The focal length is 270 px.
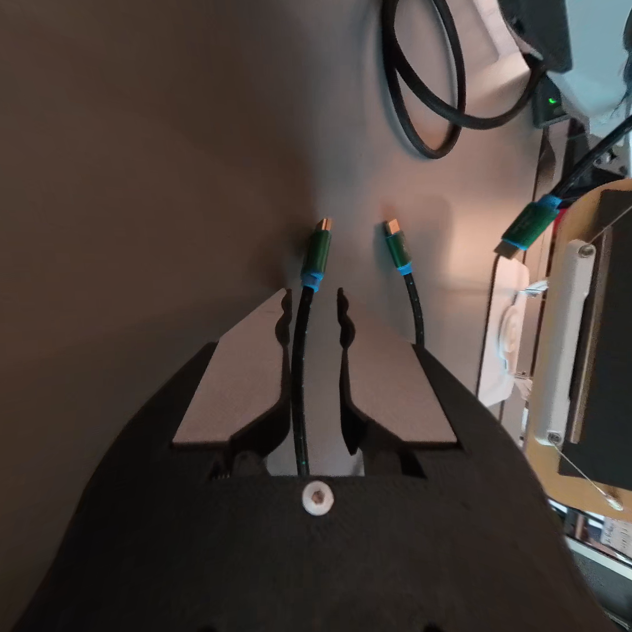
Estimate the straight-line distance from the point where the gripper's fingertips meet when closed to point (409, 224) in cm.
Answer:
12.7

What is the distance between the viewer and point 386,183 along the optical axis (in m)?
0.202

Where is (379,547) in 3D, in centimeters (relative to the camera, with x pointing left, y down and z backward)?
(-1.0, 3.8, -4.4)

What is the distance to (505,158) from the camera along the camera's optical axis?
350 mm

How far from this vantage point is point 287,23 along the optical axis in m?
0.139

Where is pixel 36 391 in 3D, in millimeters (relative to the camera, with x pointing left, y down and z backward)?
(98, 26, -93)

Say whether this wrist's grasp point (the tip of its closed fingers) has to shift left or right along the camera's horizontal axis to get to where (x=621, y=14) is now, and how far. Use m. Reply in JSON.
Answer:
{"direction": "right", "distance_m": 0.131}

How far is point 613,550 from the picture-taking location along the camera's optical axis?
1.207 metres

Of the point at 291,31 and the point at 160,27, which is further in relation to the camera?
the point at 291,31

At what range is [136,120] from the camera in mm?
103

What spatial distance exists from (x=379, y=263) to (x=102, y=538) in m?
0.199

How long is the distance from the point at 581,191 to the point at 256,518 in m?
0.620

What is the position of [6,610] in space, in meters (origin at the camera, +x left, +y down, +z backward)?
(0.109, 0.104, -0.094)

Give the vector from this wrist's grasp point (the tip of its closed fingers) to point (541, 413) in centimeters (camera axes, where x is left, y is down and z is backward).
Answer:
(-23.9, 11.7, -12.7)

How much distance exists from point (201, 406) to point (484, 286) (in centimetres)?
37.9

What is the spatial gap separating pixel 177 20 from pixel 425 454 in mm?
179

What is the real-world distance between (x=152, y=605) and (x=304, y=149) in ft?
0.589

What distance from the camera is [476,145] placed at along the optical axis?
29.2 centimetres

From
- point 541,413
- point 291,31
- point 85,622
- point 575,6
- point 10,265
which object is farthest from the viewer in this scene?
point 541,413

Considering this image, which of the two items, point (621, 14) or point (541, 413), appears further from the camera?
point (541, 413)

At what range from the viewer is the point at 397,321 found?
0.230 metres

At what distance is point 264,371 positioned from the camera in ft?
0.271

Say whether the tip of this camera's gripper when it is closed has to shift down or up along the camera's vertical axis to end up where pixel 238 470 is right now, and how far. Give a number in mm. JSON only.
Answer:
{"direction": "down", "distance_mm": 47}

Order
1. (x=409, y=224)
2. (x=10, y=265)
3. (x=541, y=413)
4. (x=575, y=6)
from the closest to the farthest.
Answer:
1. (x=10, y=265)
2. (x=575, y=6)
3. (x=409, y=224)
4. (x=541, y=413)

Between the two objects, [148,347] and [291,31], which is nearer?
[148,347]

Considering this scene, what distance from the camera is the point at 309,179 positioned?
157 mm

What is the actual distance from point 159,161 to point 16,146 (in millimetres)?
41
